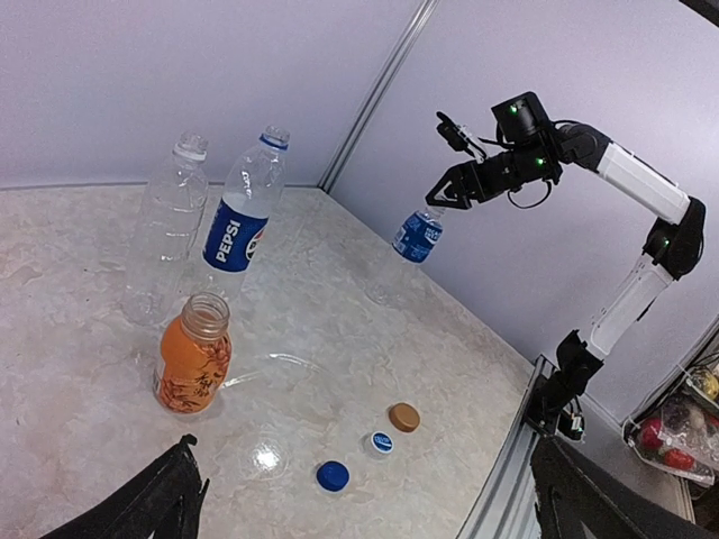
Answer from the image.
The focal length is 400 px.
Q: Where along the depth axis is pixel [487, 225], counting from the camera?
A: It's 90.9 cm away.
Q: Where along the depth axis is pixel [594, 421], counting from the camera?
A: It's 72.6 cm away.
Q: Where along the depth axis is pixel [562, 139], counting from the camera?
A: It's 49.8 cm away.
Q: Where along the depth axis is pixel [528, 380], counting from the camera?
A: It's 73.7 cm away.
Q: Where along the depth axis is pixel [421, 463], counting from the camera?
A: It's 42.6 cm away.
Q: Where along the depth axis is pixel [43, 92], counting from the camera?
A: It's 39.8 cm away.
